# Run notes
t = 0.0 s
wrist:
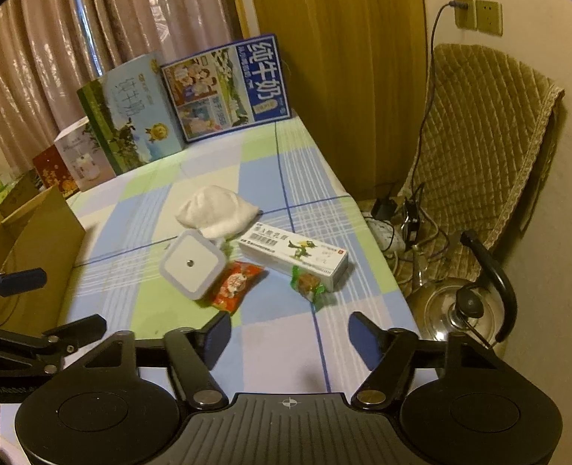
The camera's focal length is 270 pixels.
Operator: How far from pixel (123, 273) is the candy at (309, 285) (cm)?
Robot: 29.1 cm
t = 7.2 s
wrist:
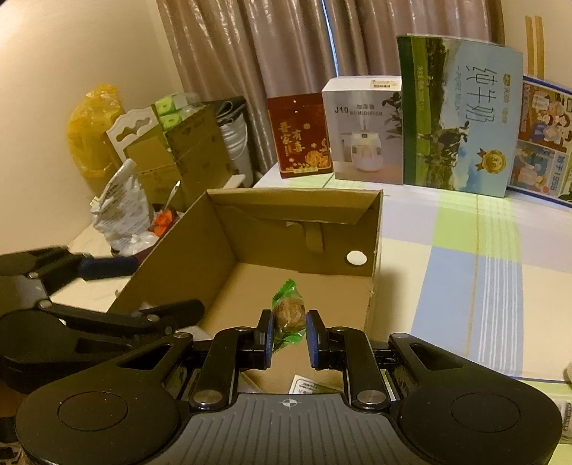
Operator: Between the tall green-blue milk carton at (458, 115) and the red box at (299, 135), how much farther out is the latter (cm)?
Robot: 16.4 cm
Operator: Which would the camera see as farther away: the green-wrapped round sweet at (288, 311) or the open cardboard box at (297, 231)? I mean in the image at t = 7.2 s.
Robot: the open cardboard box
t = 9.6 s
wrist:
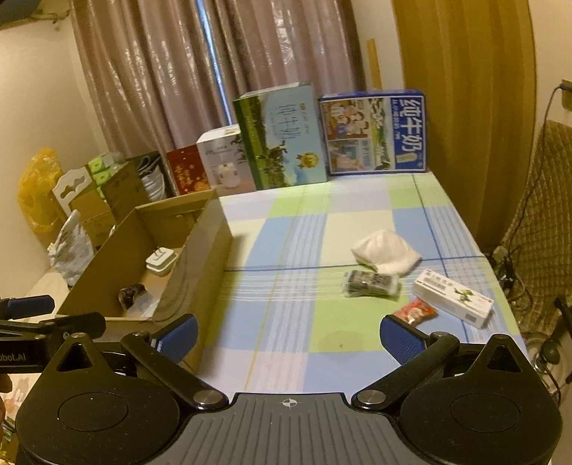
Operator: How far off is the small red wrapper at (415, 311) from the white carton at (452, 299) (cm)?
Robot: 5.9 cm
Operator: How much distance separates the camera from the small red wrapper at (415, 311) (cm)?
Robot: 35.0 cm
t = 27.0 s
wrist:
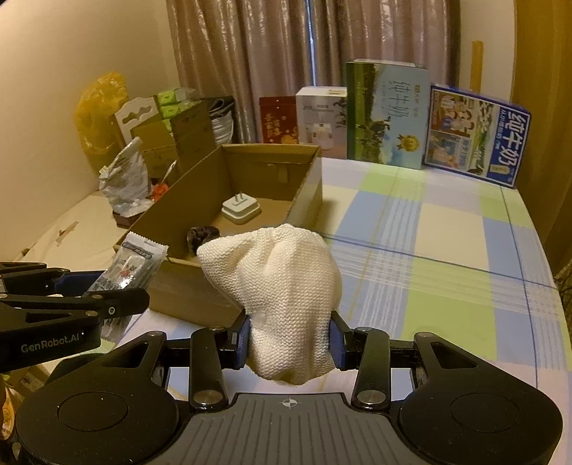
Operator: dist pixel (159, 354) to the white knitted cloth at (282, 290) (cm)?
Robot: 5.9 cm
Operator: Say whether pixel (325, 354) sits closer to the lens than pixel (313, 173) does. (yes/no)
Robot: yes
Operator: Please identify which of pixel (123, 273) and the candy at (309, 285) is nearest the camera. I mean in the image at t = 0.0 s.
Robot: the candy at (309, 285)
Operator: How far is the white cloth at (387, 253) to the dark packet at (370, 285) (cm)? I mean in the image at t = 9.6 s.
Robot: 6.9 cm
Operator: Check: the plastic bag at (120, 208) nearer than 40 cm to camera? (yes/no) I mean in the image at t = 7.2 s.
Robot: no
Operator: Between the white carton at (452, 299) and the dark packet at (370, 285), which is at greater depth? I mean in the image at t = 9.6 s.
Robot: the dark packet
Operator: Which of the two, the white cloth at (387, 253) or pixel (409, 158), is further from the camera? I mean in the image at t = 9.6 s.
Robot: pixel (409, 158)
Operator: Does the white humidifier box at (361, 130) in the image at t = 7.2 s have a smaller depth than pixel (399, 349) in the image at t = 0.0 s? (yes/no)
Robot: no
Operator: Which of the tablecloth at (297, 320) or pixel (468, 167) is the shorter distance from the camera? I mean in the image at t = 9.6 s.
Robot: the tablecloth at (297, 320)
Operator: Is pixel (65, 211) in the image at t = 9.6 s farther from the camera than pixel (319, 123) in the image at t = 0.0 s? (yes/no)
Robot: yes
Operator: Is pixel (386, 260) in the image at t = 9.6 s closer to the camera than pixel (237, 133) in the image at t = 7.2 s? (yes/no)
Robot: yes
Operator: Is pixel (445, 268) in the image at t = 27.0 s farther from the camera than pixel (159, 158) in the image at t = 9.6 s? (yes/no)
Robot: no
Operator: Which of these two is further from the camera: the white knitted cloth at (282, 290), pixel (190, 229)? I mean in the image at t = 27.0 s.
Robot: pixel (190, 229)
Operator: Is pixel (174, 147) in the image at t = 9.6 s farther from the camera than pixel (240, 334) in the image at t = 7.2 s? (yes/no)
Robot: yes
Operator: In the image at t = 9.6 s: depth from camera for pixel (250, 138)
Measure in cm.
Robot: 70.8 cm
